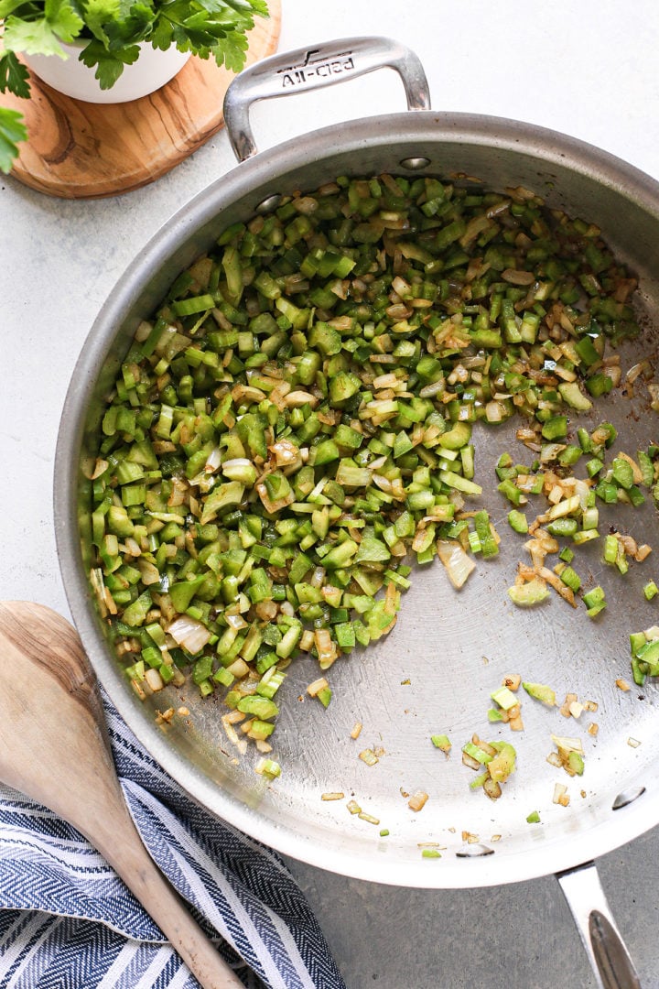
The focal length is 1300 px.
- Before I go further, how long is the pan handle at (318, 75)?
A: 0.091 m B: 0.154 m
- A
